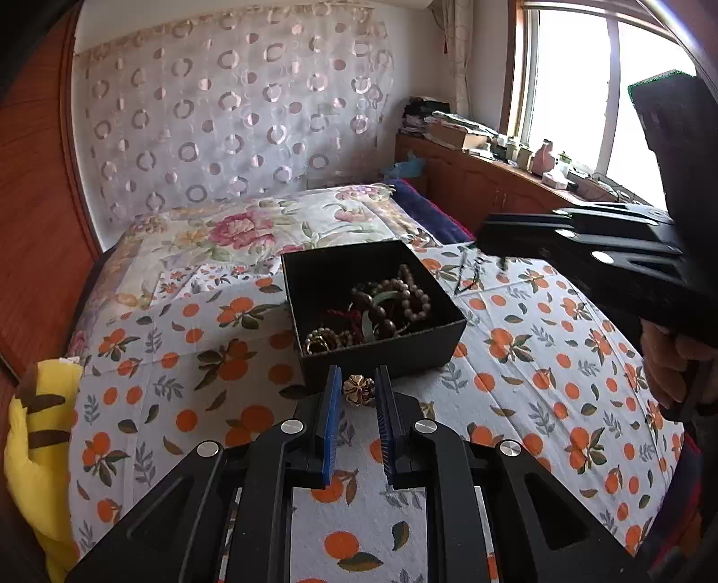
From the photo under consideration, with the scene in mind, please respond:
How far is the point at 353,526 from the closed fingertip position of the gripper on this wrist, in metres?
0.107

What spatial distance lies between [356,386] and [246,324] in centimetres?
17.9

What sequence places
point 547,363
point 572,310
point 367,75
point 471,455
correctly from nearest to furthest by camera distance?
point 471,455 < point 547,363 < point 572,310 < point 367,75

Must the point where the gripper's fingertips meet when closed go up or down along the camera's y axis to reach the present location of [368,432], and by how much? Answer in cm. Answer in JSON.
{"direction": "down", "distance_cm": 5.9}

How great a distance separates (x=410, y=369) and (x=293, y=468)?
0.540 feet

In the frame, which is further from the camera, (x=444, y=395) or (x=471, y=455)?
(x=444, y=395)

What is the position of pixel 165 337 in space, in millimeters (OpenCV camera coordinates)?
(-205, 34, 240)

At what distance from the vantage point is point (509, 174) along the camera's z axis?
1204 millimetres

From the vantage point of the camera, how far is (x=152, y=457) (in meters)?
0.147

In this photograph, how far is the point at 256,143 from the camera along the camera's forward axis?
1.597m

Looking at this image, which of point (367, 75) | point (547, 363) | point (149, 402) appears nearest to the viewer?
point (149, 402)

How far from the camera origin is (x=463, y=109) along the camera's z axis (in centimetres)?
160.0

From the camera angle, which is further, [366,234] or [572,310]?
[366,234]

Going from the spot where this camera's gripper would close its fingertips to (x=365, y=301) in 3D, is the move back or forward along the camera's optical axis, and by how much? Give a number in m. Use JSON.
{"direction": "forward", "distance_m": 0.087}

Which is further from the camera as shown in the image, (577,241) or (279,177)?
(279,177)

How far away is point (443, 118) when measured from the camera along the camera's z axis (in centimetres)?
147.1

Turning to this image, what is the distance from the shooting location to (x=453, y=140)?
1.492 m

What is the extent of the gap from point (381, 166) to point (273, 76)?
1137 mm

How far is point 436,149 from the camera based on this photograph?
163.2 centimetres

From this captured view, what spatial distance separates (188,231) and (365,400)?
116.4 centimetres

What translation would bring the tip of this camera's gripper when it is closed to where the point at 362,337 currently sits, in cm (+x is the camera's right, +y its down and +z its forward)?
(0.4, -0.9, 9.0)

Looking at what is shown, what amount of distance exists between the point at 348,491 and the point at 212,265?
2.756ft

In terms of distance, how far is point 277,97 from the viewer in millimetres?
1431

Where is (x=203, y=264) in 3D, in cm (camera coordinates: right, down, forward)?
(-51.1, -13.4, 80.5)

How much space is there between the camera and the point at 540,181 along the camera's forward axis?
111.8 centimetres

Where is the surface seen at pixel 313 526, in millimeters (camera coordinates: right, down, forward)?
(-29, 141, 133)

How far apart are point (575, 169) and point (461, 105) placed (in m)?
0.982
